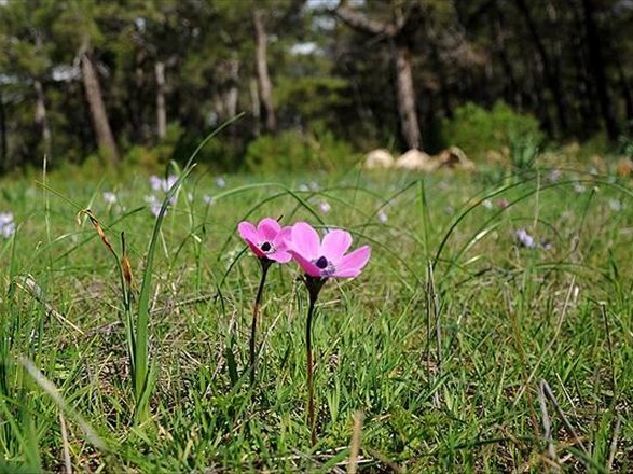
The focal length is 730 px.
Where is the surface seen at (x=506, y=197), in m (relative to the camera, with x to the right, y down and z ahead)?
(0.99, -0.21, 3.81)

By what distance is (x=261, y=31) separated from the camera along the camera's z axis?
75.0 feet

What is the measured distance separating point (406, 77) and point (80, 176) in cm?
713

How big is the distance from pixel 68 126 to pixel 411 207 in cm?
4483

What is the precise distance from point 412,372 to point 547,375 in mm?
229

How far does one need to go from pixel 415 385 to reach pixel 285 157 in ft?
39.8

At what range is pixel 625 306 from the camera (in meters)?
1.68

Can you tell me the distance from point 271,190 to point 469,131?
967cm

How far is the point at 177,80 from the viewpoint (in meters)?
37.3

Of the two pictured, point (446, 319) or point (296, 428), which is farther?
point (446, 319)

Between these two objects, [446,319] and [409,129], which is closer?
[446,319]

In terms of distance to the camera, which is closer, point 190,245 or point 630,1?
point 190,245

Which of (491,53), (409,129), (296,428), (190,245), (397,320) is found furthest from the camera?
(491,53)

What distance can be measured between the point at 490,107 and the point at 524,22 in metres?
3.77

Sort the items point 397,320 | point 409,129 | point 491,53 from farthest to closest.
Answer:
point 491,53 → point 409,129 → point 397,320

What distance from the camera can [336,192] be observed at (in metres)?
3.82

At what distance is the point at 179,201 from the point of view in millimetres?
2772

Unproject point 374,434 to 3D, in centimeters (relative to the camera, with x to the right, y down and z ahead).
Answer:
(8, 26, 97)

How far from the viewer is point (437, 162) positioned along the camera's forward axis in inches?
459

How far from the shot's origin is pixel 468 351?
4.46 feet

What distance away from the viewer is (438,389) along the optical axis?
1.14 m

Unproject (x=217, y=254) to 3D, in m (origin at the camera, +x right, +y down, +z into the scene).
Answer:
(-0.27, 0.05, 1.94)

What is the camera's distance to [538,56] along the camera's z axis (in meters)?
34.1
